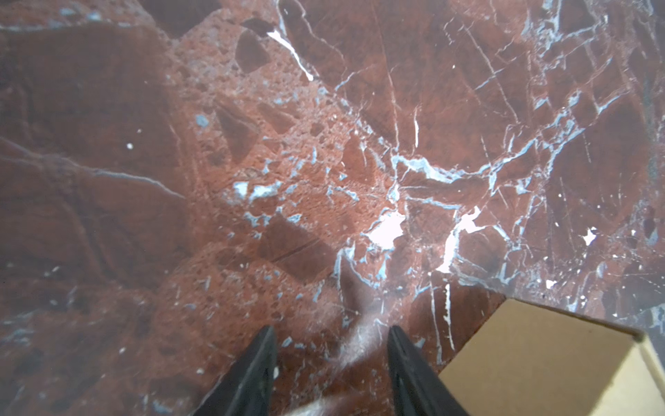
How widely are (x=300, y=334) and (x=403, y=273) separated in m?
0.056

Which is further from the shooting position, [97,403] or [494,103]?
[494,103]

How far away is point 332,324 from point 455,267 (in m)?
0.073

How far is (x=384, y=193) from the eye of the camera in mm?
118

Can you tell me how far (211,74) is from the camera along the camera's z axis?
0.099 meters

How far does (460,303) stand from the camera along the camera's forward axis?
12.7 centimetres

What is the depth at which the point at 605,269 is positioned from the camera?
16.4 centimetres

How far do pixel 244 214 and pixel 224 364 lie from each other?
0.056m

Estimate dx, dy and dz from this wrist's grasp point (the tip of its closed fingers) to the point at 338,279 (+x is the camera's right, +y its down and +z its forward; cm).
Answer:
(0.3, -1.9, 1.3)

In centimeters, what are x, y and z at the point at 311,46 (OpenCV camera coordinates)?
(-0.9, -7.2, 11.3)

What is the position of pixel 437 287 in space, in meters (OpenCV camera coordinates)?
(0.056, 0.040, 0.123)

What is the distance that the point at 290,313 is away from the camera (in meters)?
0.101

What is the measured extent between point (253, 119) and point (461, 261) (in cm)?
12.7

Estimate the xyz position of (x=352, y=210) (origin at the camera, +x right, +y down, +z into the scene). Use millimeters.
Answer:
(10, 2, 113)

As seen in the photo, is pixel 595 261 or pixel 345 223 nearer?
pixel 345 223

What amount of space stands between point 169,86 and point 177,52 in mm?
14

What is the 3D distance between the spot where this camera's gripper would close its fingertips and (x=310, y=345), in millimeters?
14

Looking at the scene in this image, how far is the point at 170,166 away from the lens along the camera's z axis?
92 mm

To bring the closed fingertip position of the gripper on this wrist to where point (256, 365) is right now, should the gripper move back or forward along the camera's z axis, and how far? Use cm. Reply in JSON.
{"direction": "back", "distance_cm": 2.0}

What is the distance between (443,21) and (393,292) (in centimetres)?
14.7

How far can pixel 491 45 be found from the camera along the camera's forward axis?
147mm

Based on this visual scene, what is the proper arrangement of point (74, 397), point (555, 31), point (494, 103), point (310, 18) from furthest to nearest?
point (555, 31) > point (494, 103) > point (310, 18) > point (74, 397)

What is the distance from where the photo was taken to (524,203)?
5.73 inches

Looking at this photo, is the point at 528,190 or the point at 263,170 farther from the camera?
the point at 528,190

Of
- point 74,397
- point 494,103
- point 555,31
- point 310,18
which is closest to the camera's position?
point 74,397

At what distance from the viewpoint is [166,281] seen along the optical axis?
89mm

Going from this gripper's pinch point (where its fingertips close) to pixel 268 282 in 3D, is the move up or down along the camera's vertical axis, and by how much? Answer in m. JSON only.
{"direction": "up", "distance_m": 0.020}
